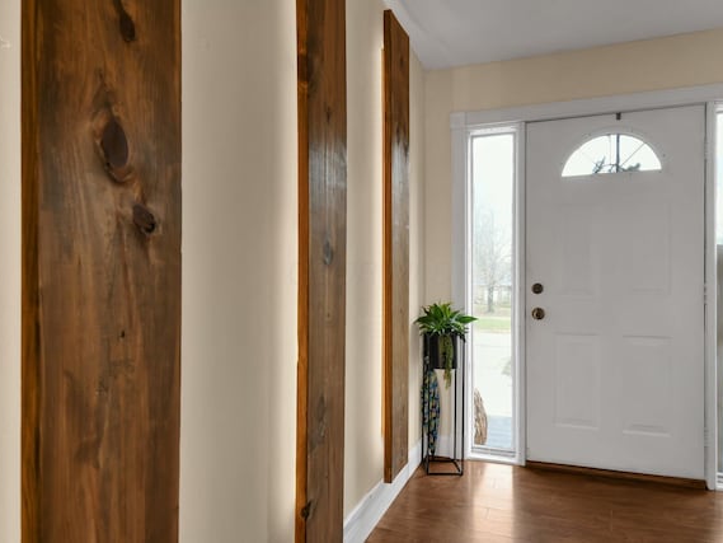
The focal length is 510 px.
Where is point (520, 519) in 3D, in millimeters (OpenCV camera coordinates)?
(745, 1162, 2390)

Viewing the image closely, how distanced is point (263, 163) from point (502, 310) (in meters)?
2.12

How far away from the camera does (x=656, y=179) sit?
2.81 meters

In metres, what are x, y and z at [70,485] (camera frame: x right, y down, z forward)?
(-0.47, 0.35, 0.84)

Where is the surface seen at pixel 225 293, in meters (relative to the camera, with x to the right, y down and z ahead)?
(-0.35, 0.06, 1.34)

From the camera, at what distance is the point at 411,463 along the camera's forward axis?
2.88 meters

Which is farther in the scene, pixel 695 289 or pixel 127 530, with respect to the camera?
pixel 695 289

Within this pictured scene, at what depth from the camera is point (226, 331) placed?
1.35 meters

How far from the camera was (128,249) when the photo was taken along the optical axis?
0.96 m

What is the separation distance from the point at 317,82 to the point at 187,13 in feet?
1.80

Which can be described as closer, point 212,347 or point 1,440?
point 1,440

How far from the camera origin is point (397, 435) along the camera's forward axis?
2.55m

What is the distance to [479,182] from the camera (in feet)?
10.6

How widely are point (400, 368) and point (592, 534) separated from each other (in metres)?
1.11

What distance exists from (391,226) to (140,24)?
5.32 feet

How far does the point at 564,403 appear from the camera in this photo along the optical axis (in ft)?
9.86

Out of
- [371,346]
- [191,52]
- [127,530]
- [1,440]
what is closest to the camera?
[1,440]

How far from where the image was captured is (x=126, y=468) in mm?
961

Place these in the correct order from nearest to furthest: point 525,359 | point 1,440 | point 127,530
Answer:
point 1,440, point 127,530, point 525,359

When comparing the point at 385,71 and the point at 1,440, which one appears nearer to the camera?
the point at 1,440

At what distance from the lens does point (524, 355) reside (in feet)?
10.2

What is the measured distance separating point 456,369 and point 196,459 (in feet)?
6.85

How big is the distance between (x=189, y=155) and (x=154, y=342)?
45cm
